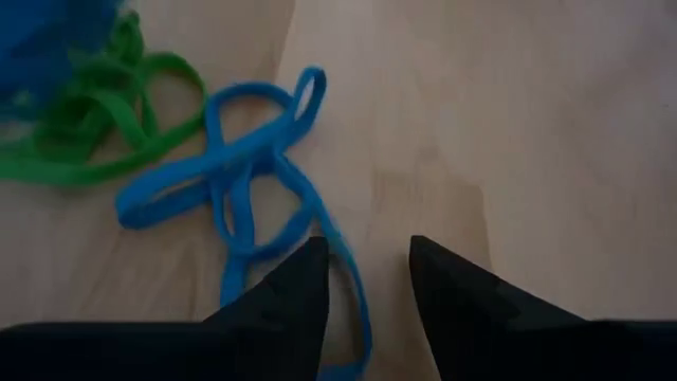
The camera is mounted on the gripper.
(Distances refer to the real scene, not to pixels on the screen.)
Pixel column 180, row 304 lies at a distance from pixel column 132, row 246 of about 24 mm.
Ranking pixel column 428, row 130 and pixel column 264, row 254 by depth, the farther comes out as pixel column 428, row 130.
Relative to the camera, pixel column 245, row 197 sits at a depth of 113 mm.
The estimated depth of pixel column 270, row 247 from the camera is 109 mm.
distance from pixel column 270, row 247 to pixel column 75, row 100 is roughly 79 mm
The z-distance from the camera to pixel column 75, row 100 is 110 mm.
The distance from the camera to pixel column 180, row 304 comes out to 101 mm.
